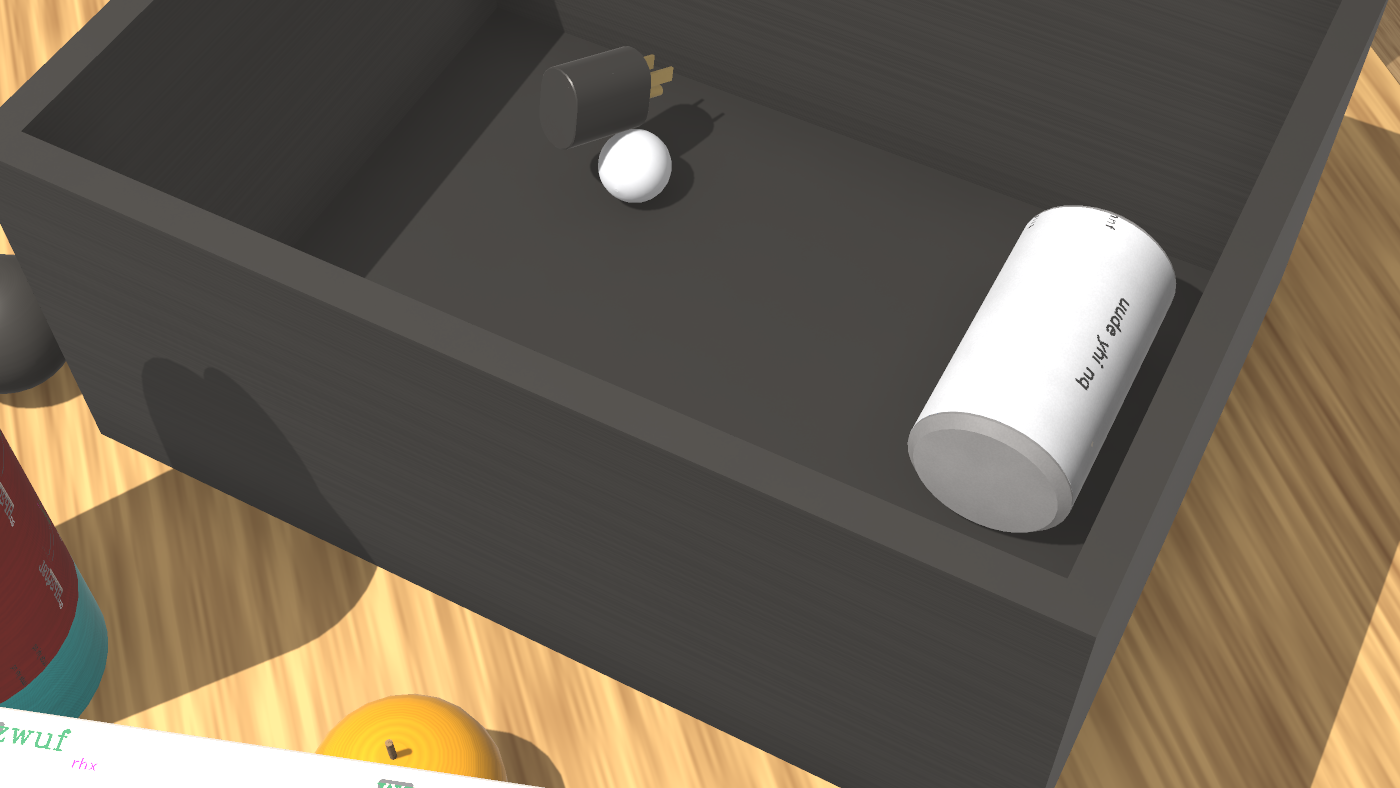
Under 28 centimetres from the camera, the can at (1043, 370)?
no
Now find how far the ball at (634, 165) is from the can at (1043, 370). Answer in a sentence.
Measured point to point, the can at (1043, 370) and the ball at (634, 165) are 21.1 centimetres apart.
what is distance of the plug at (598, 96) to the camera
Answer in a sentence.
The range from the camera to the plug at (598, 96) is 77.8 centimetres.
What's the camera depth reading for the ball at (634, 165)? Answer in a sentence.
The ball at (634, 165) sits 79.7 centimetres from the camera.
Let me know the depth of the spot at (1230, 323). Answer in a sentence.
The estimated depth of the spot at (1230, 323) from the camera is 56.8 centimetres.
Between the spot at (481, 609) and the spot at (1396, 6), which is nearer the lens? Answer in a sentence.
For the spot at (1396, 6) versus the spot at (481, 609), closer to the camera is the spot at (481, 609).
